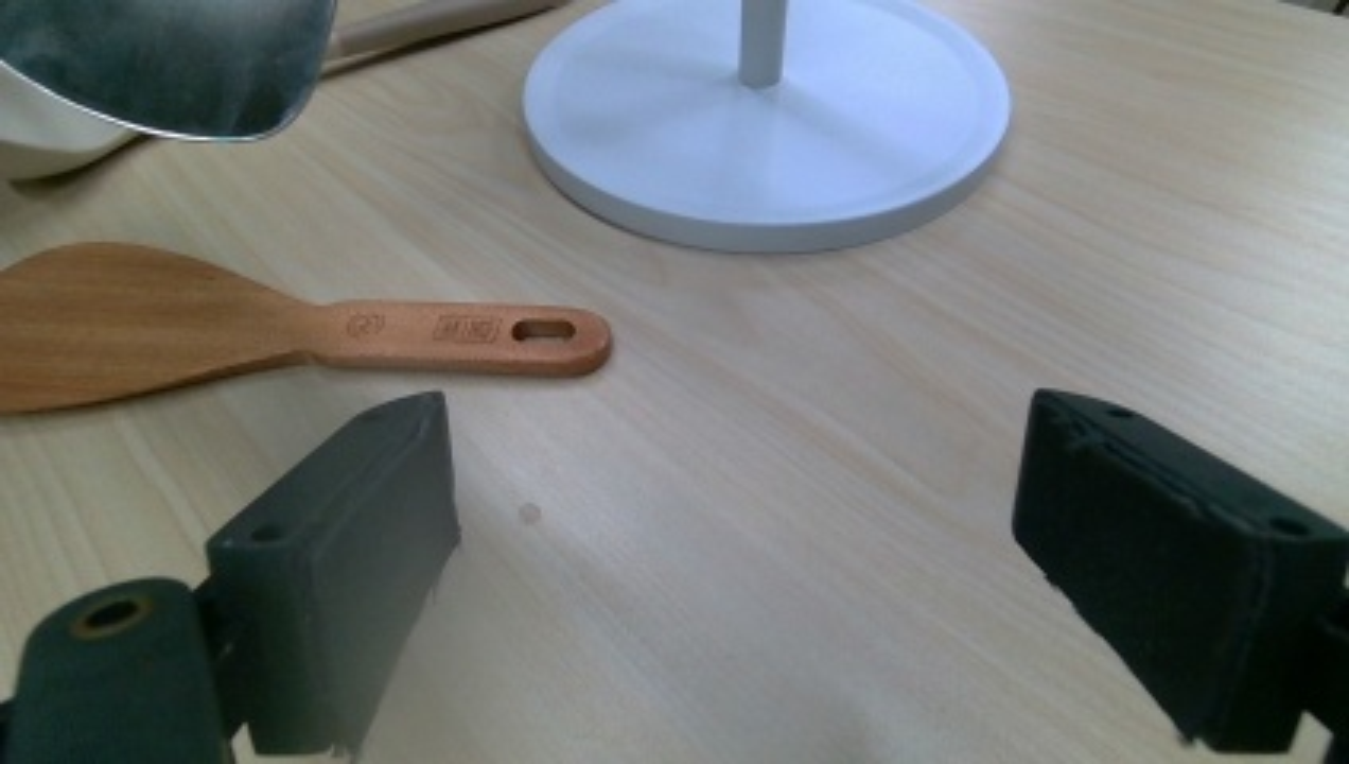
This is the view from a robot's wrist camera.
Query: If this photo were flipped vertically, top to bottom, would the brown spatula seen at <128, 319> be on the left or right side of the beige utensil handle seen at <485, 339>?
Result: Left.
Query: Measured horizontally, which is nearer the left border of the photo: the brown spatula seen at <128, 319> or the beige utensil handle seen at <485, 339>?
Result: The brown spatula.
